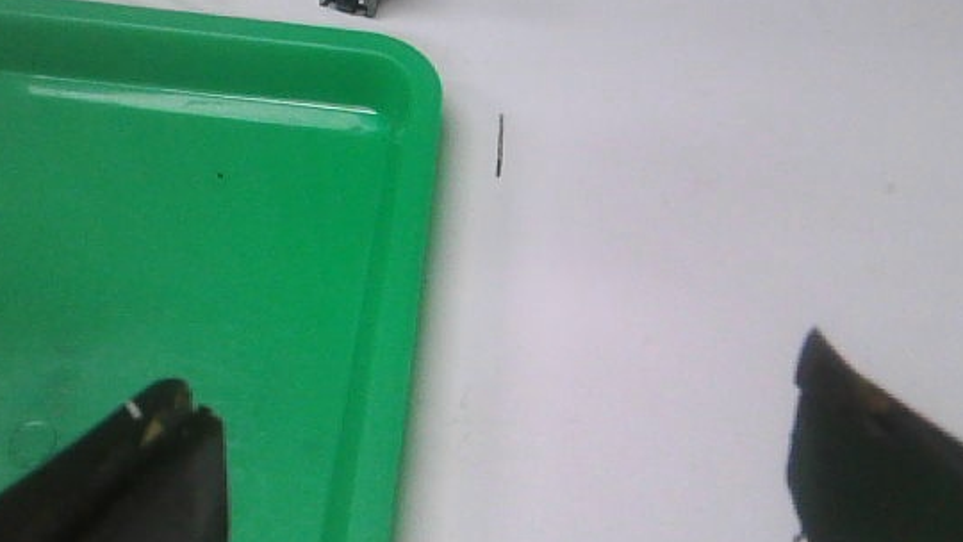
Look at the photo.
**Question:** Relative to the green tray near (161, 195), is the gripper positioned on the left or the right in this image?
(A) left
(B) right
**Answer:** B

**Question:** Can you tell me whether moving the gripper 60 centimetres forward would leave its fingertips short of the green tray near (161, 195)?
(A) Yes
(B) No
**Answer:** B

